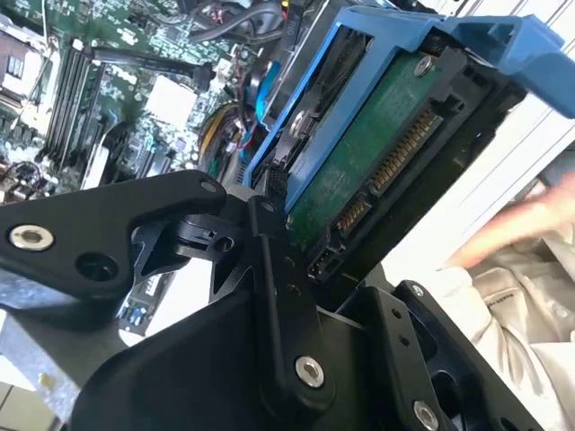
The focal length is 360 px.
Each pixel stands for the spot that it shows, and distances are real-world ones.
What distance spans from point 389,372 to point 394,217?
4.0 cm

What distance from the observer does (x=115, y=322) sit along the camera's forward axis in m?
0.069

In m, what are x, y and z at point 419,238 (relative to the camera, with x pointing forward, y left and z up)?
(0.516, -0.193, -0.035)

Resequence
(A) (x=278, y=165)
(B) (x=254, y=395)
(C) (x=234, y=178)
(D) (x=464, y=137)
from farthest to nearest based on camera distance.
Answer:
(C) (x=234, y=178)
(A) (x=278, y=165)
(D) (x=464, y=137)
(B) (x=254, y=395)

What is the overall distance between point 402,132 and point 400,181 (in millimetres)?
13

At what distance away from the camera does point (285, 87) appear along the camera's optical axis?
0.265m

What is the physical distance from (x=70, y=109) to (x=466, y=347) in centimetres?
43.1

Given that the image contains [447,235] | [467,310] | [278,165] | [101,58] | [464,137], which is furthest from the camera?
[467,310]

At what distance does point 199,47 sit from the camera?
0.363 metres

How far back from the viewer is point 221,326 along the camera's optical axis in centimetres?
7.2

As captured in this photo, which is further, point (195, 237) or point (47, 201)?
point (195, 237)

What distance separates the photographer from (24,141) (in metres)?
0.410

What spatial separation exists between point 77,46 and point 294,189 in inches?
13.19

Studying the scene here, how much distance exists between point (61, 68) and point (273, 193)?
0.358 meters

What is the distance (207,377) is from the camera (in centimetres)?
6.1

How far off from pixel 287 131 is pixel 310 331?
117 mm

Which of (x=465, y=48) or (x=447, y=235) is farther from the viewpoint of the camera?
(x=447, y=235)

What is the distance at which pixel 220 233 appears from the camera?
105 millimetres

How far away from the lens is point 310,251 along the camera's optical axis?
0.111 m

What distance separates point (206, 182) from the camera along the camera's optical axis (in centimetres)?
10.8

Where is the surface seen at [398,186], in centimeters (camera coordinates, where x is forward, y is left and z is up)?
(9.2, -2.9, 0.7)

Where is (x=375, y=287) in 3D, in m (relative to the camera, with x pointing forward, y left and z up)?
(0.103, -0.026, -0.021)
